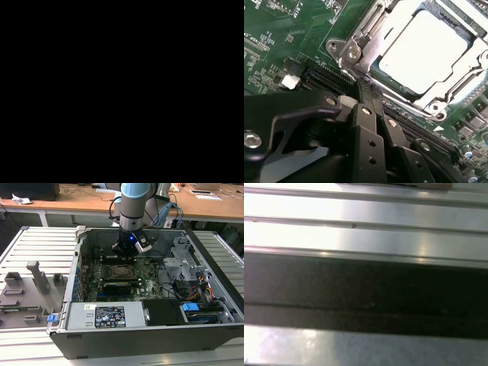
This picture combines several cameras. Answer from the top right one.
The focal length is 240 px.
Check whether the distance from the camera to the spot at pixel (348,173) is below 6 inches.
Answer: yes
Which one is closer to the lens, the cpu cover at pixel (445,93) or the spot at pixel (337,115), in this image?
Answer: the spot at pixel (337,115)
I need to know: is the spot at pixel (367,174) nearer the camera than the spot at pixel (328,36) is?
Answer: yes
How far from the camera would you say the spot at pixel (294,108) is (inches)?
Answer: 3.6 inches
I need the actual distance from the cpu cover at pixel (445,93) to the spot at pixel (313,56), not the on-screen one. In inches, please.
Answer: 3.7 inches
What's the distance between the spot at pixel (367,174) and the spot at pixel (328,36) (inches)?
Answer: 3.9 inches
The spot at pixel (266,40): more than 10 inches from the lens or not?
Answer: no
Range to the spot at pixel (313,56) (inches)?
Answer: 6.1 inches
